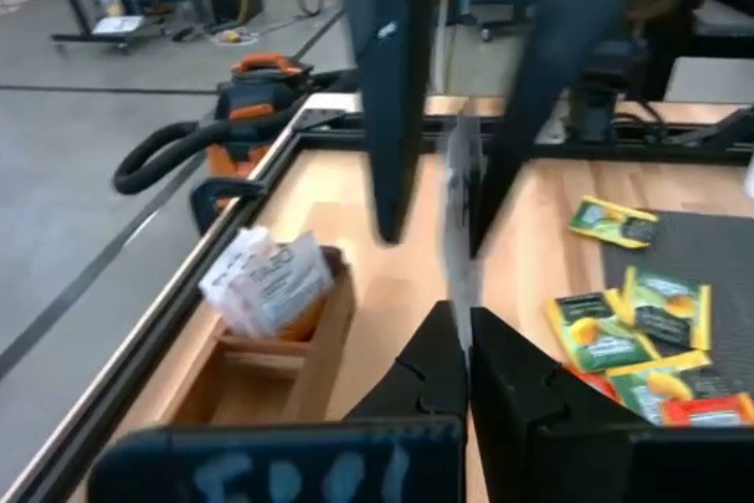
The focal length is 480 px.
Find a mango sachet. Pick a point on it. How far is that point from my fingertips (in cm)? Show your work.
Where the fingertips would meet: at (470, 326), depth ≈ 11.0 cm
Mango sachet: at (622, 225), depth ≈ 46.9 cm
Ahead = object depth - fingertip depth = 46.9 - 11.0 = 35.9 cm
Right of the fingertips ≈ 18.4 cm
Down from the fingertips ≈ -3.6 cm
Distance = √(ahead² + right² + down²) = √(35.9² + 18.4² + (-3.6)²) = 40.5 cm
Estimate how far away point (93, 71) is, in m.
3.33
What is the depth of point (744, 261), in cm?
42.9
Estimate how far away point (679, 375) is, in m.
0.33
